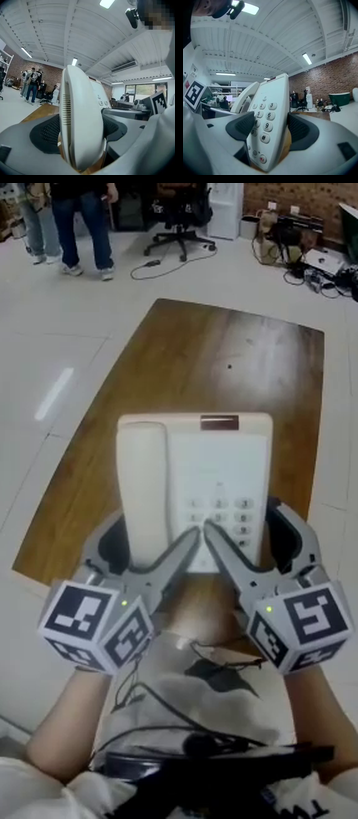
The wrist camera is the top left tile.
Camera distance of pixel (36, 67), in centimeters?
Pixel (36, 67) sits 252.2 centimeters from the camera.
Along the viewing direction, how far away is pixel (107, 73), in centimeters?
Measured from the camera, pixel (107, 73) is 351.3 centimeters away.
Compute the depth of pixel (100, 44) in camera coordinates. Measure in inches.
Pixel (100, 44) appears at a camera distance of 60.4 inches.
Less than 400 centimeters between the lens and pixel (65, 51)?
yes
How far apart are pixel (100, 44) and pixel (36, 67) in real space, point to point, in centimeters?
Going straight from pixel (100, 44) to pixel (36, 67) covers 426.6 centimeters.
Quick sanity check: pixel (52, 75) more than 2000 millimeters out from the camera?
yes
